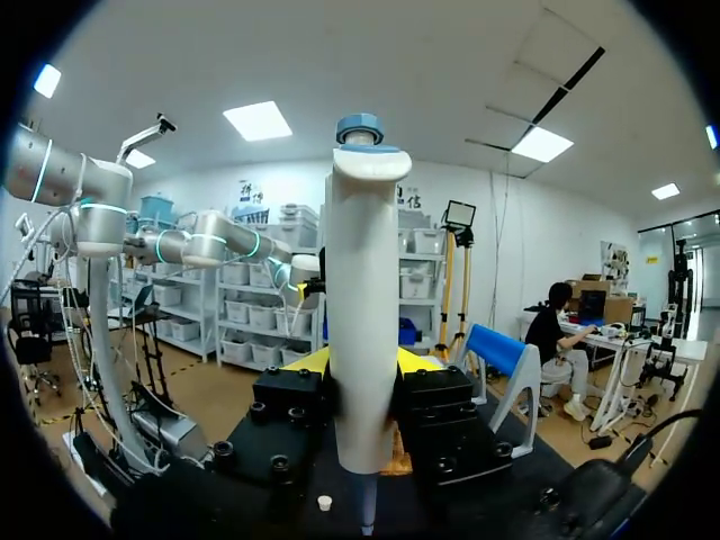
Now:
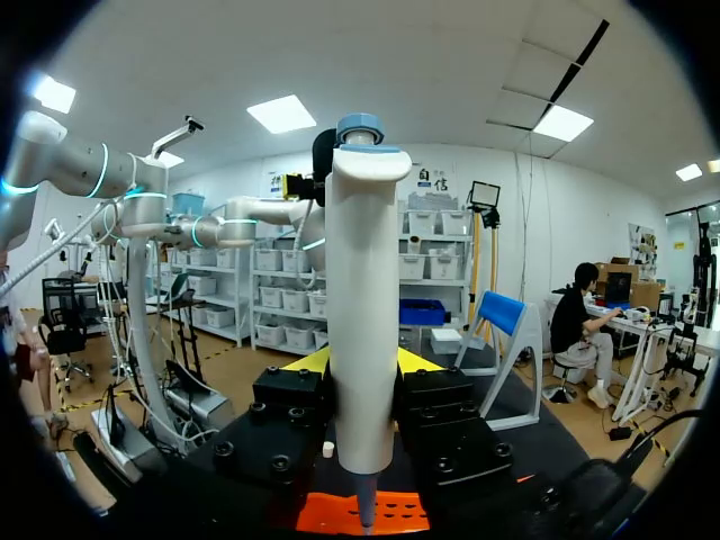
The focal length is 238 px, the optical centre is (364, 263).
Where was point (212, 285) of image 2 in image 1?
[177, 295]
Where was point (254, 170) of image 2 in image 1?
[225, 177]
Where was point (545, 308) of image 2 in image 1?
[516, 325]
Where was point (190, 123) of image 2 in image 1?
[162, 122]
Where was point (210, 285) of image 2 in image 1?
[175, 295]
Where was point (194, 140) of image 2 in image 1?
[164, 141]
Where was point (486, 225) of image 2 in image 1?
[459, 244]
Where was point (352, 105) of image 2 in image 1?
[331, 116]
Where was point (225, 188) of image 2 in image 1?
[195, 194]
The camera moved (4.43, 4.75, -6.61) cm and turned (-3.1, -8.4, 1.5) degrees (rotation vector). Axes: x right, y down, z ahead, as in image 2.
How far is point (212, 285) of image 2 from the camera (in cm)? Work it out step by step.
Match in image 1: (177, 295)
Lens distortion: too large to triangulate
Depth by eye ~ 294.6 cm
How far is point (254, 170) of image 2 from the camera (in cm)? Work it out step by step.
Match in image 1: (225, 177)
Lens distortion: too large to triangulate
Depth by eye ~ 314.8 cm
